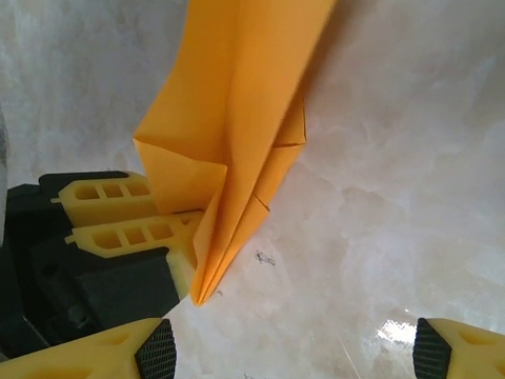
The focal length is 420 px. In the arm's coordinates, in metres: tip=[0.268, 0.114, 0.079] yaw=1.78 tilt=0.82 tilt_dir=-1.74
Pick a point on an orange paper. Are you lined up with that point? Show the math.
Orange paper: pixel (219, 140)
Going straight down, the gripper lands at: (439, 258)
Offset right in the picture ≈ -0.099 m
Offset up in the picture ≈ 0.036 m
Picture right, in the arm's axes = (cos(yaw), sin(yaw)) = (cos(1.78), sin(1.78)) = (-0.208, 0.978)
Picture up, in the arm's axes = (-sin(yaw), cos(yaw)) = (-0.978, -0.208)
Move = offset right × picture right + offset up × picture up = -0.099 × (-0.208, 0.978) + 0.036 × (-0.978, -0.208) = (-0.015, -0.104) m
Target = tip + move = (0.268, 0.114) + (-0.015, -0.104) = (0.253, 0.010) m
Distance to move = √((-0.015)² + (-0.104)²) = 0.105 m
Lined up (within 0.02 m)? 0.105 ≥ 0.02, so no
